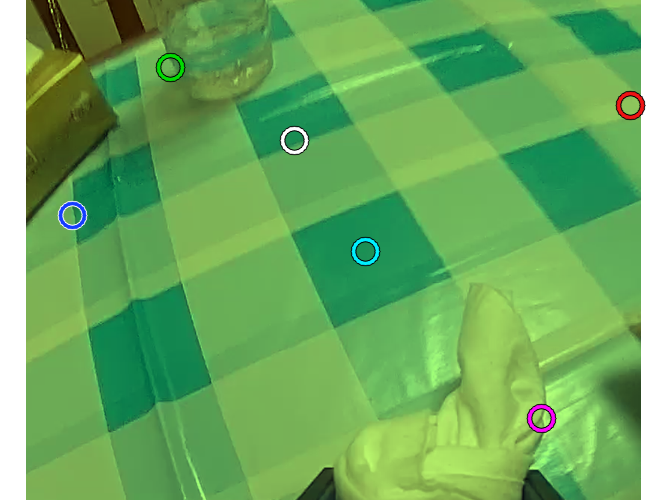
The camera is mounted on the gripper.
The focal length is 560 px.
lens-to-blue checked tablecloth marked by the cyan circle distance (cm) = 25.1
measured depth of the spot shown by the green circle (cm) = 37.2
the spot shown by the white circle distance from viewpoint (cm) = 30.2
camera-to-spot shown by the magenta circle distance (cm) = 14.2
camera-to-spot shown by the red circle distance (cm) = 29.1
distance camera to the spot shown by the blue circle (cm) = 30.1
